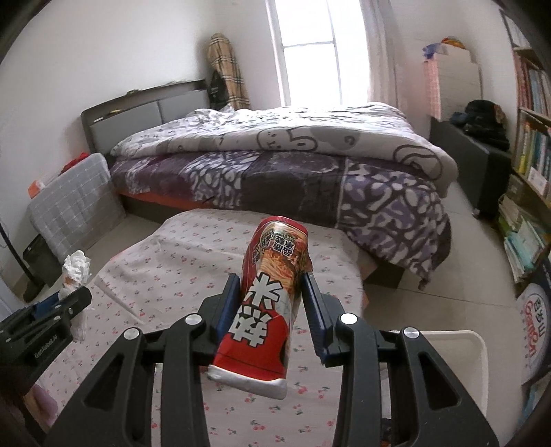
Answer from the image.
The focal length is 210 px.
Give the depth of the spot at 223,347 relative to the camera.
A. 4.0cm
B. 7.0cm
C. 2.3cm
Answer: B. 7.0cm
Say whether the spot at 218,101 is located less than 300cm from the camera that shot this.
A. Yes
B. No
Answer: A. Yes
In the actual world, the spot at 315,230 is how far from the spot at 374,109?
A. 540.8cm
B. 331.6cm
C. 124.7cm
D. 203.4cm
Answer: C. 124.7cm
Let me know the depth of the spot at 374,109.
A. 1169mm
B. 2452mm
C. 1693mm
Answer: A. 1169mm
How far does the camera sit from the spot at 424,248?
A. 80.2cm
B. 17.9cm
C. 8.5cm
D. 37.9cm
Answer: D. 37.9cm
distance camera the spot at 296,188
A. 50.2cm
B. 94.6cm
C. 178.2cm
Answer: A. 50.2cm
